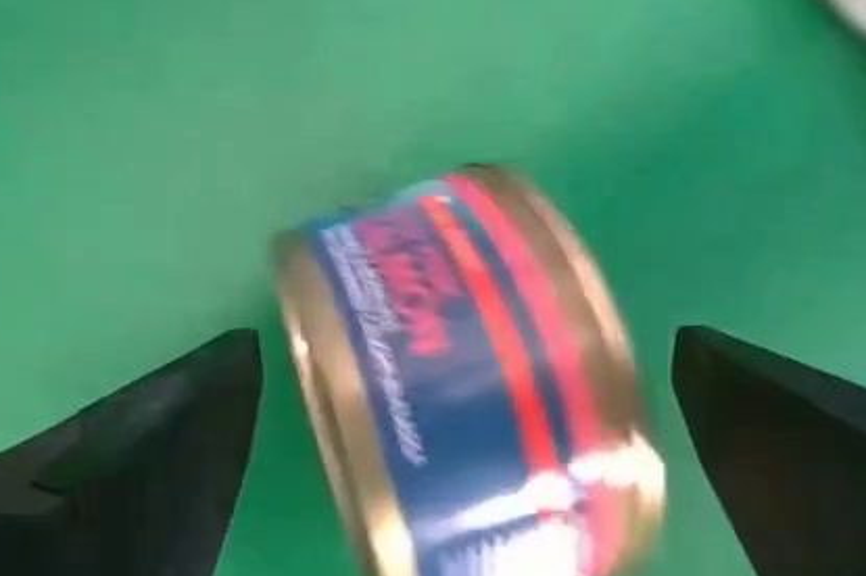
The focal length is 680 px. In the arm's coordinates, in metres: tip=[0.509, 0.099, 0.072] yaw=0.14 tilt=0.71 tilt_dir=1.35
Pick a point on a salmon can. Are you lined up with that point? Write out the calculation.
Salmon can: pixel (464, 353)
Going straight down, the gripper lands at: (479, 352)
Error right in the picture ~ -0.007 m
Error up in the picture ~ -0.002 m
Picture right, in the arm's axes = (cos(yaw), sin(yaw)) = (cos(0.14), sin(0.14)) = (0.990, 0.140)
Picture up, in the arm's axes = (-sin(yaw), cos(yaw)) = (-0.140, 0.990)
Move = error right * picture right + error up * picture up = -0.007 * (0.990, 0.140) + (-0.002) * (-0.140, 0.990) = (-0.007, -0.003) m
Goal = tip + move = (0.509, 0.099) + (-0.007, -0.003) = (0.502, 0.096) m
Distance to move = sqrt((-0.007)**2 + (-0.003)**2) = 0.008 m
Lined up (within 0.02 m)? 0.008 < 0.02, so yes
